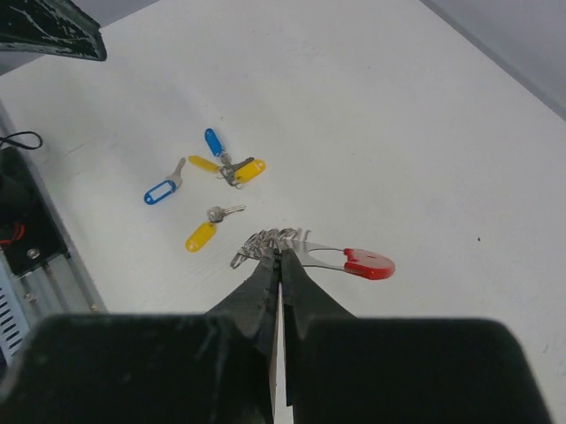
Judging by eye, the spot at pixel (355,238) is 462 mm from the camera.
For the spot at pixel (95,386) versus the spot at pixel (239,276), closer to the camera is the spot at pixel (95,386).
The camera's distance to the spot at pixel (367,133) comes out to 519 mm.
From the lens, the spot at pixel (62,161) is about 509 mm away.
